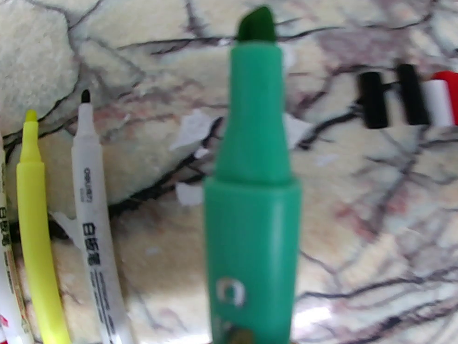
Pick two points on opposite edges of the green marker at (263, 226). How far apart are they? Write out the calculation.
Actual span ≈ 1.3 cm
Edges: (204, 226), (299, 226)
Apparent span = 299 − 204 = 95 px
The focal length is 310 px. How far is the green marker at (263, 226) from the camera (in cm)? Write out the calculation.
Distance from the camera = focal length × actual span ÷ apparent span = 310 × 1.3 ÷ 95 = 4.2 cm
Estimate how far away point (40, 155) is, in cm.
12.1
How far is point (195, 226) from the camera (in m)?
0.141
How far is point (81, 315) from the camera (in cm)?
12.8
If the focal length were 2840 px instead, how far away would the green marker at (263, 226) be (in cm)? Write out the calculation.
Distance from the camera = focal length × actual span ÷ apparent span = 2840 × 1.3 ÷ 95 = 38.9 cm
